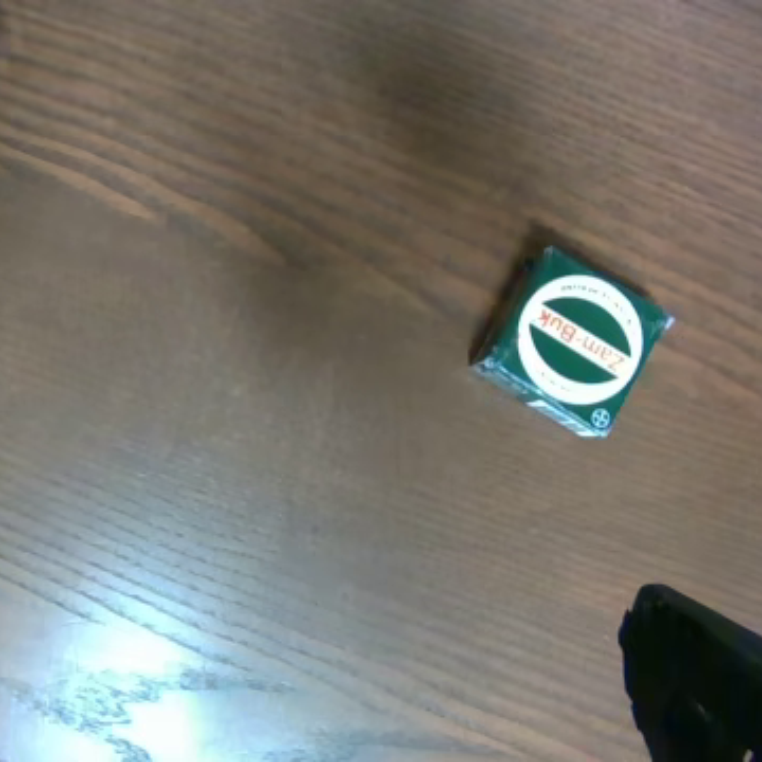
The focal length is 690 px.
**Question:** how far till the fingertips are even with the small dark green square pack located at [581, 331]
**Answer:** 20.8 centimetres in the pointing direction.

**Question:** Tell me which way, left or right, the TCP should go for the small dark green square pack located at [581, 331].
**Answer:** That's right.

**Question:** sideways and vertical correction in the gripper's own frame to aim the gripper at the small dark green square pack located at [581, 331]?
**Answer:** Shift 12.9 centimetres to the right and 3.9 centimetres down.

